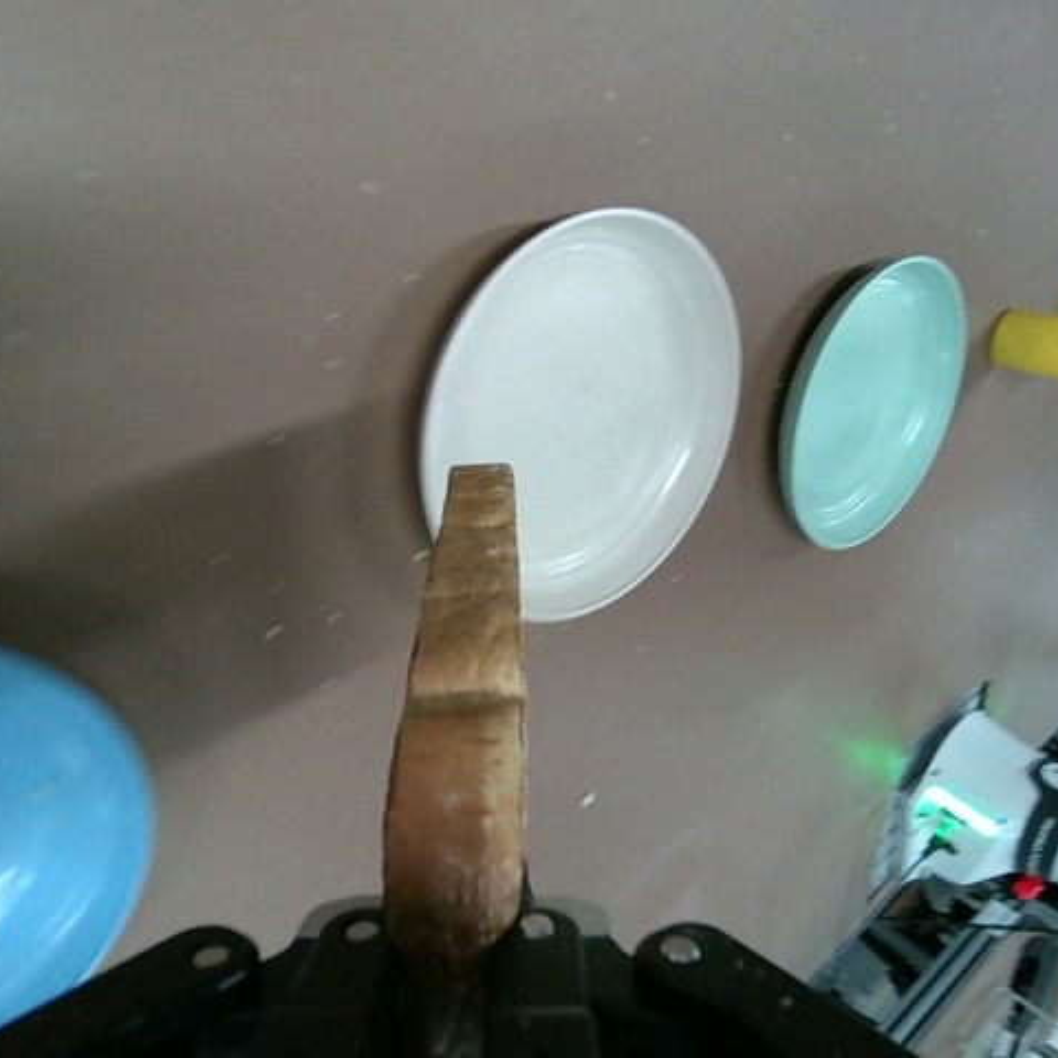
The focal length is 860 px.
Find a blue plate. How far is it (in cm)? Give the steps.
Position in the image: (873, 391)
Edges: (819, 543), (923, 257)
Size in pixels = √((923 − 819)² + (543 − 257)²) = 304 px
Actual size ≈ 19.8 cm
Depth = focal length × actual size ÷ size in pixels = 860 × 19.8 ÷ 304 = 56.0 cm
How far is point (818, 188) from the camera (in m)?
0.494
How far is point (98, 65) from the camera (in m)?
0.256
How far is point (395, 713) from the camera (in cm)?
42.4
